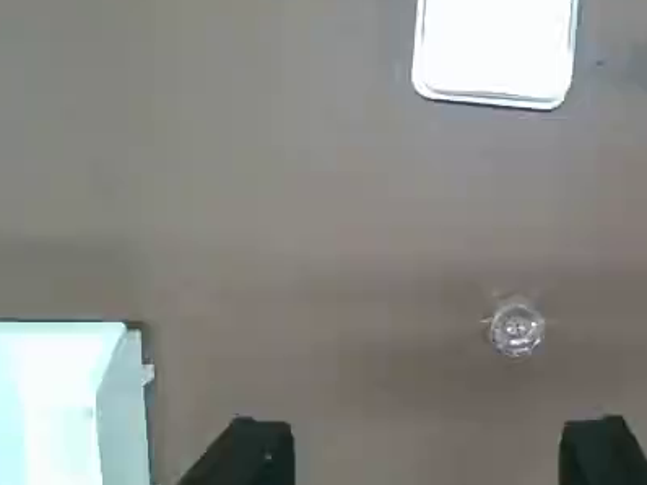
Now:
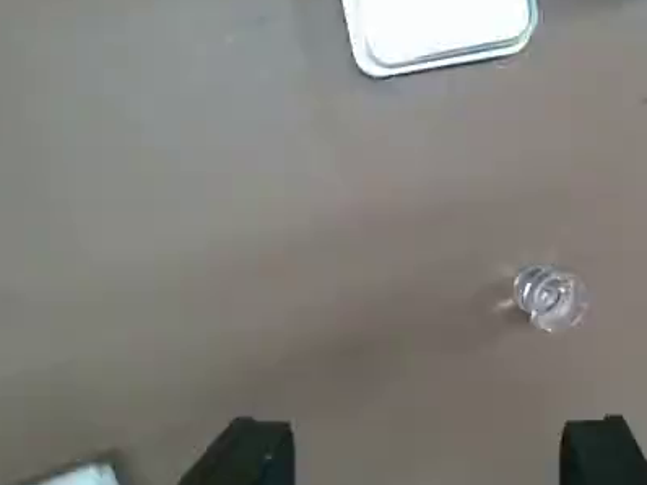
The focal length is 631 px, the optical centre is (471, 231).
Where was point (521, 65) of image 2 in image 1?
[554, 122]
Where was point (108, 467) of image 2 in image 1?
[136, 334]
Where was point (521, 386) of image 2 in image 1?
[475, 398]
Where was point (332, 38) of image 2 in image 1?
[401, 58]
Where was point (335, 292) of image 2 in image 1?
[343, 260]
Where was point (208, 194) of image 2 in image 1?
[271, 152]
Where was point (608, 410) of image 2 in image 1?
[550, 453]
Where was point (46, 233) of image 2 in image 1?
[151, 145]
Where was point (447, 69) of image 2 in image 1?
[488, 108]
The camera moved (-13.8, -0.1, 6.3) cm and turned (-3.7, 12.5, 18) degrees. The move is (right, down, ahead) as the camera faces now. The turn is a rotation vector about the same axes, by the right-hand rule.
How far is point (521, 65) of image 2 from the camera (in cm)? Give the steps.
Same point in image 1: (554, 122)
Lens distortion: small
Corrected for the turn = (554, 122) rotated by (3.7, -12.5, -18) degrees = (373, 81)
Shift in x = 373 - 521 = -148 px
Pixels from centre = 373 - 471 = -98 px
Depth = (focal length * move right - pixels from centre * move ahead) / shift = (631 * (-13.8) - (-98) * 6.3) / (-148) = (-8707.8 - (-617.4)) / (-148) = -8090.4 / (-148) = 54.7 cm
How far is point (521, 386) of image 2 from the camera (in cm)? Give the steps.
Same point in image 1: (475, 398)
Lens distortion: small
Corrected for the turn = (475, 398) rotated by (3.7, -12.5, -18) degrees = (384, 370)
Shift in x = 384 - 521 = -137 px
Pixels from centre = 384 - 471 = -87 px
Depth = (focal length * move right - pixels from centre * move ahead) / shift = (631 * (-13.8) - (-87) * 6.3) / (-137) = (-8707.8 - (-548.1)) / (-137) = -8159.7 / (-137) = 59.6 cm
